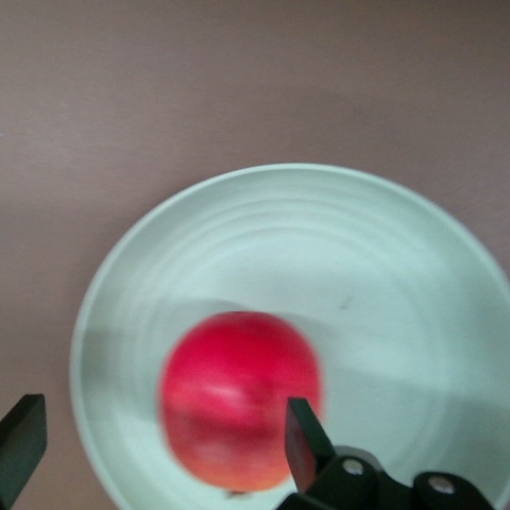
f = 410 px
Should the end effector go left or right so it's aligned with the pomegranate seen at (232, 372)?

In this image, the pomegranate seen at (232, 372) sits on the gripper's right.

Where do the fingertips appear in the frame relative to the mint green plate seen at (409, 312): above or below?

In the frame, the fingertips are below the mint green plate seen at (409, 312).

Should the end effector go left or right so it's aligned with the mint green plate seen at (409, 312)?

In this image, the mint green plate seen at (409, 312) sits on the gripper's right.

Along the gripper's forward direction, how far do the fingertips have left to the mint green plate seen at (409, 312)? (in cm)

The forward distance from the fingertips along the approach axis to the mint green plate seen at (409, 312) is 5.1 cm.

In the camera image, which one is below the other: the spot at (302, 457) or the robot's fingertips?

The spot at (302, 457) appears below the robot's fingertips in the camera image.

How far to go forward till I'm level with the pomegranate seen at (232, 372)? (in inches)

Moving straight along its axis, the tool tip reaches the level of the pomegranate seen at (232, 372) after 0.5 in.

